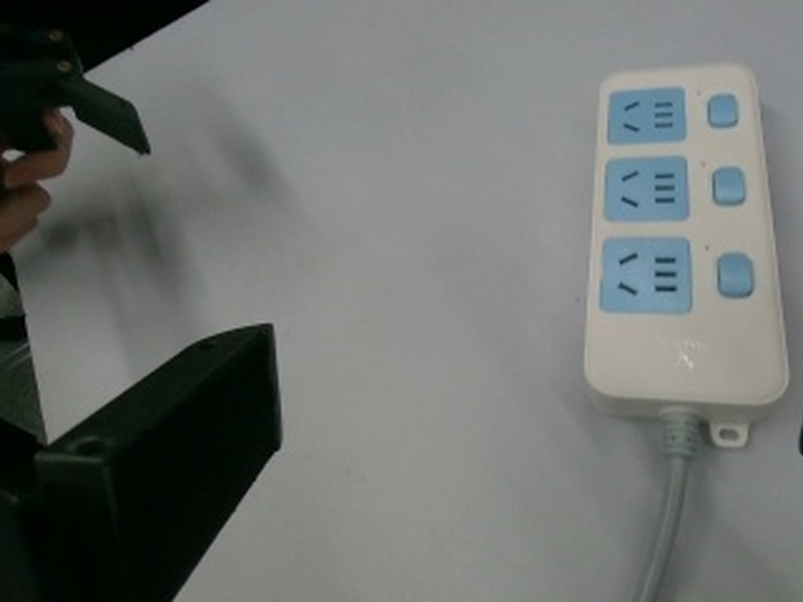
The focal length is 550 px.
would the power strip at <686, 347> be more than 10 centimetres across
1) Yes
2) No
2)
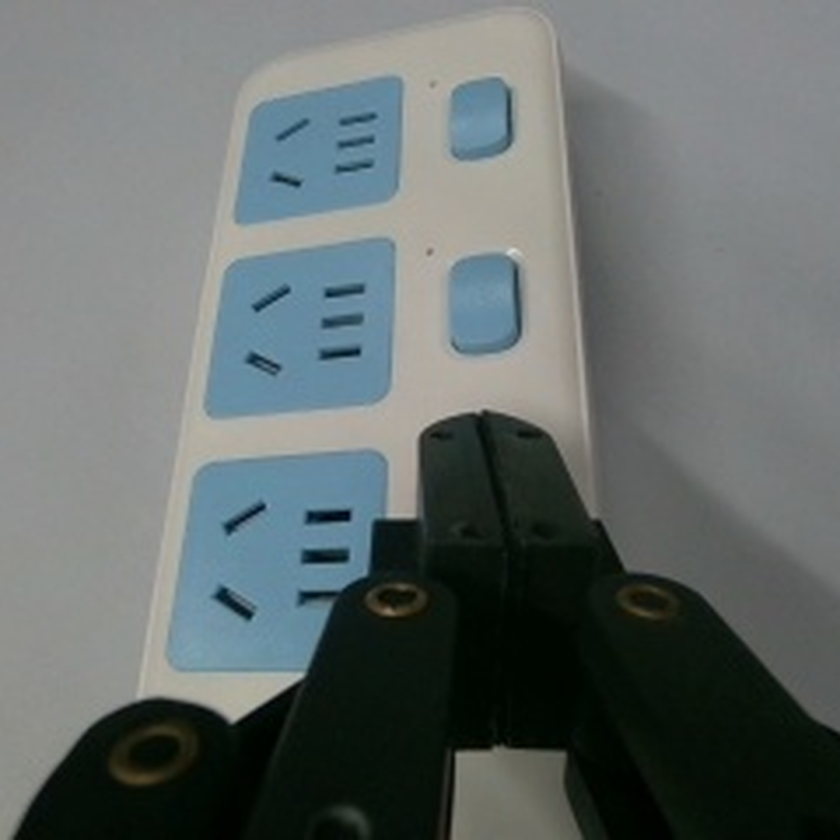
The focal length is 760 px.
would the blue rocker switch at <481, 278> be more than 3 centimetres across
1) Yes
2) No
2)
